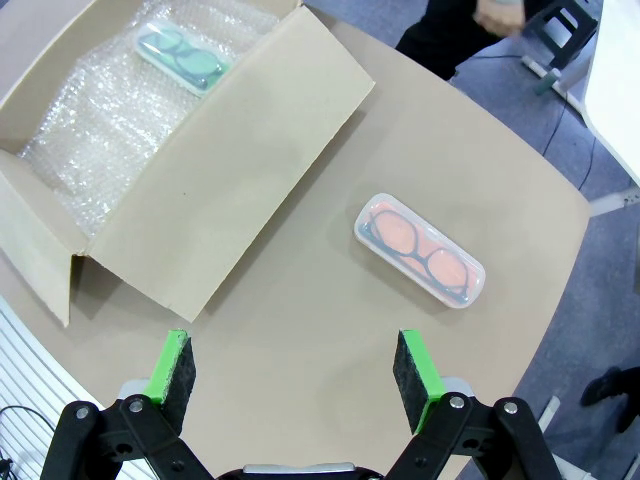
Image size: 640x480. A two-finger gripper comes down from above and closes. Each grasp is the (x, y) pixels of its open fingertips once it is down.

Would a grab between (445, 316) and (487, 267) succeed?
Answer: No

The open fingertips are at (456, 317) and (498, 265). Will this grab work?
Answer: No

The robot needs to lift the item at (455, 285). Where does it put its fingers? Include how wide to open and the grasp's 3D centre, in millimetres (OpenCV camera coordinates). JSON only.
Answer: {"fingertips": [[399, 283], [439, 222]], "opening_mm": 88, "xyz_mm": [114, 6, 405]}

